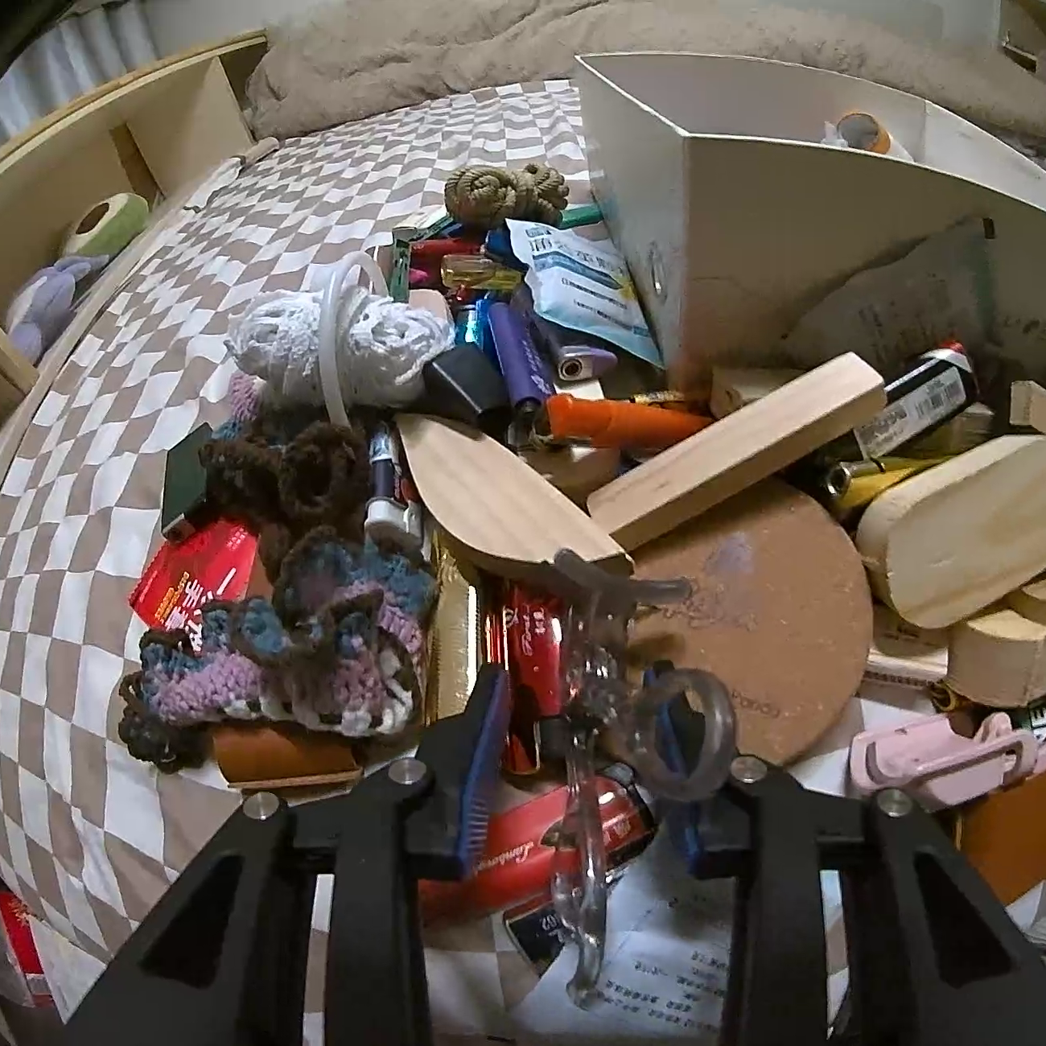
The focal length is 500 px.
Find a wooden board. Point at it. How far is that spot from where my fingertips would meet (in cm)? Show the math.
Where the fingertips would meet: pixel (570, 680), depth ≈ 13.1 cm
Wooden board: pixel (762, 437), depth ≈ 12.8 cm
Forward = object depth − fingertip depth = 12.8 − 13.1 = -0.3 cm
Right of the fingertips ≈ 5.3 cm
Down from the fingertips ≈ -6.7 cm
Distance = √(forward² + right² + down²) = √((-0.3)² + 5.3² + (-6.7)²) = 8.5 cm
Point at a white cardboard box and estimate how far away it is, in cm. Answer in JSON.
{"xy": [735, 220], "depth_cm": 11.4}
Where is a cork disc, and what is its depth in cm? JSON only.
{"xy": [776, 615], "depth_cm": 12.5}
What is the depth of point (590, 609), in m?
0.12
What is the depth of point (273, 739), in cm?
11.2
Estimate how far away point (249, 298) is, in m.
0.27
